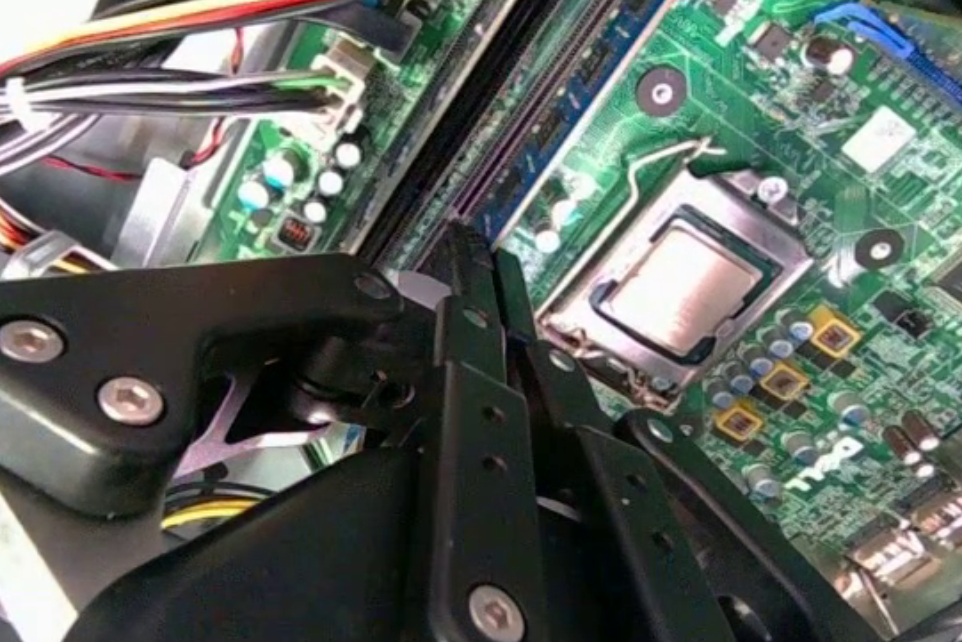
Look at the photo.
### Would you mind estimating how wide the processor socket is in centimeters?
6 centimetres.

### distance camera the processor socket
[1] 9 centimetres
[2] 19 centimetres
2

